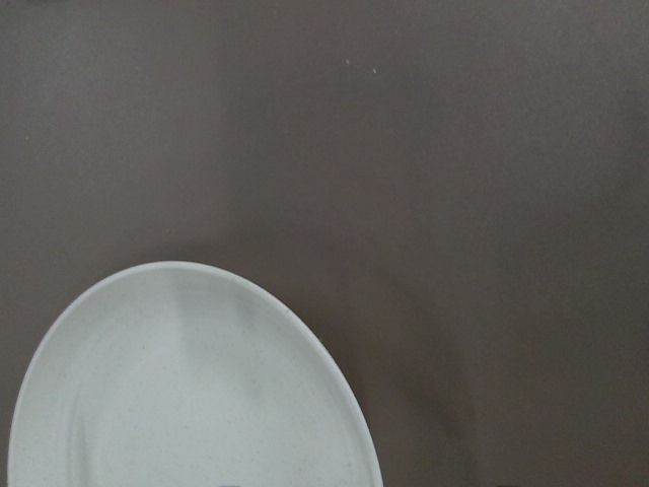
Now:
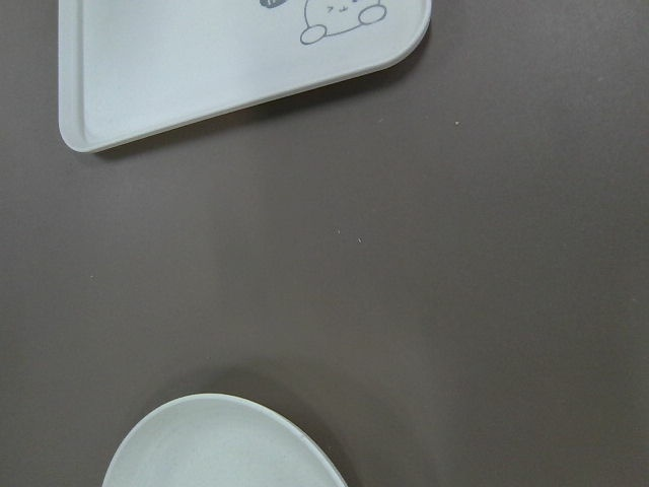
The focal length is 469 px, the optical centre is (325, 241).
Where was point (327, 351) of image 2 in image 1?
[324, 215]
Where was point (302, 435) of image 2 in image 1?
[289, 308]
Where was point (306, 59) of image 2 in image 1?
out of view
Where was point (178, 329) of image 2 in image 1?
[133, 197]
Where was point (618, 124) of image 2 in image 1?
out of view
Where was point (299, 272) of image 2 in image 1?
[293, 117]
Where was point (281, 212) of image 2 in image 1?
[272, 42]
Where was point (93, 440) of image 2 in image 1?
[22, 339]
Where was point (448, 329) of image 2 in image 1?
[490, 178]
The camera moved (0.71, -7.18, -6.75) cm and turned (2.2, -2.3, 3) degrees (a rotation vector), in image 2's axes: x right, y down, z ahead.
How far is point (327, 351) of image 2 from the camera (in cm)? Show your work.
In image 1: (324, 215)
Lens distortion: small
Without the rotation = (324, 215) rotated by (-2.2, 2.3, -3) degrees = (342, 233)
Disparity in y = 233 - 351 = -118 px
Pixels from centre = 233 - 241 = -8 px
Depth = (focal length · move down - pixels from centre · move ahead) / disparity = (469 · (-7.18) - (-8) · (-6.75)) / (-118) = (-3367.42 - 54) / (-118) = -3421.42 / (-118) = 29.0 cm
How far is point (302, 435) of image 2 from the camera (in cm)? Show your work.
In image 1: (289, 308)
Lens distortion: small
Without the rotation = (289, 308) rotated by (-2.2, 2.3, -3) degrees = (312, 328)
Disparity in y = 328 - 435 = -107 px
Pixels from centre = 328 - 241 = 87 px
Depth = (focal length · move down - pixels from centre · move ahead) / disparity = (469 · (-7.18) - 87 · (-6.75)) / (-107) = (-3367.42 - (-587.25)) / (-107) = -2780.17 / (-107) = 26.0 cm
